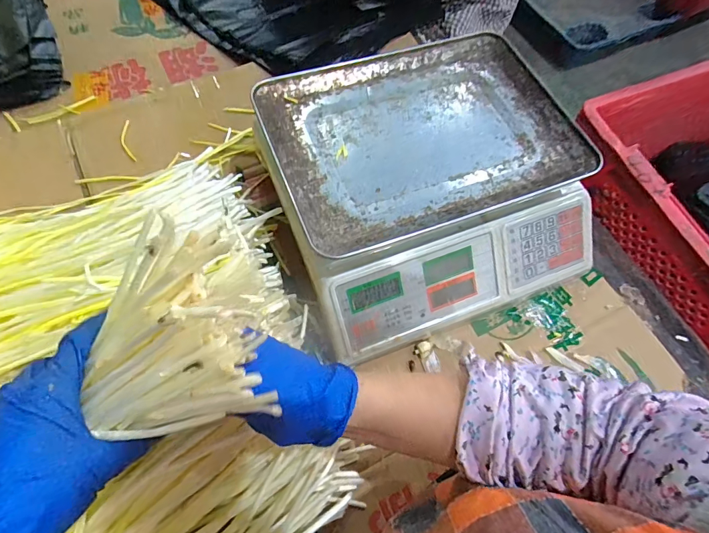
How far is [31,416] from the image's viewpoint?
22.7 cm

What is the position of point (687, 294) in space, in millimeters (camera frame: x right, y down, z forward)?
(475, 40, 568)

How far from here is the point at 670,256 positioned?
557 mm

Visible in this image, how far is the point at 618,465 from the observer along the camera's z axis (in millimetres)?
226

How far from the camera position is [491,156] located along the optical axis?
43.6 cm

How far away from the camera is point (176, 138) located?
548 millimetres

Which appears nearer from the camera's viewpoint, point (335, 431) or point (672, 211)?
point (335, 431)

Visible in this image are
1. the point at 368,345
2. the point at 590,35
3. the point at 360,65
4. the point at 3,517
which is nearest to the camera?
the point at 3,517

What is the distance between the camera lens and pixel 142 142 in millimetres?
543

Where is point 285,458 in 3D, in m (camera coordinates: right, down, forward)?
(-0.061, 0.169, 0.351)

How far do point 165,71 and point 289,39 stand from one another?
0.658 ft

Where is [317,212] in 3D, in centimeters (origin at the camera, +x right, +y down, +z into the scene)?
(-3.6, -5.3, 39.0)

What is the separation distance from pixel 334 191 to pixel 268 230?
0.118 meters

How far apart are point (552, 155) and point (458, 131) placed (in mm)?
105

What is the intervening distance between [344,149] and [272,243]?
0.143 meters

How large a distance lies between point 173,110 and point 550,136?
1.627 feet

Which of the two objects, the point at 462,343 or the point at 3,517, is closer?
the point at 3,517

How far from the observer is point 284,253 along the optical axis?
483 mm

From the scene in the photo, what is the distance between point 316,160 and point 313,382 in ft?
0.809

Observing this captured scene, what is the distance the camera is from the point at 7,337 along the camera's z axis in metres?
0.343

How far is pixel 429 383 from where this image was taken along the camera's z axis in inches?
10.77

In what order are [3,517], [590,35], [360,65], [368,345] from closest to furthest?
[3,517]
[368,345]
[360,65]
[590,35]

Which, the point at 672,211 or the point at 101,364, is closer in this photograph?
the point at 101,364
